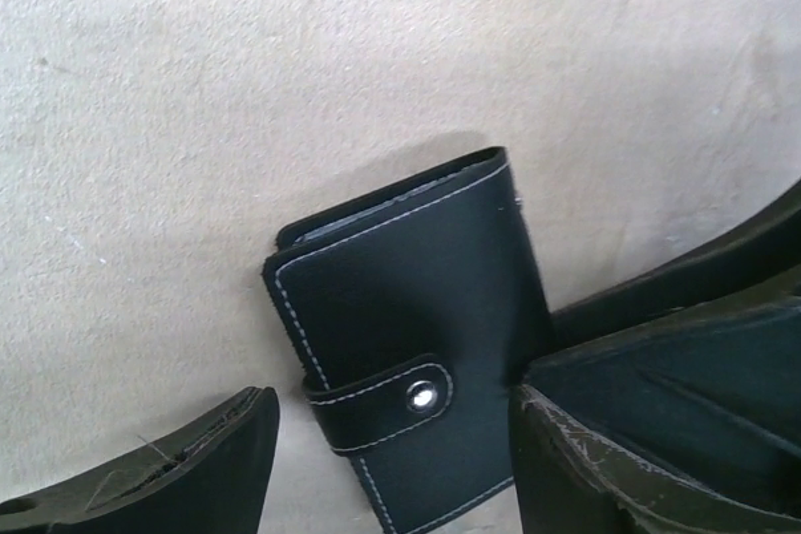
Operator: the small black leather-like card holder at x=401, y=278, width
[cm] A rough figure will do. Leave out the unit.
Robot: 8
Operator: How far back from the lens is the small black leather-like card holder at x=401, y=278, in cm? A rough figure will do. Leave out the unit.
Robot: 16
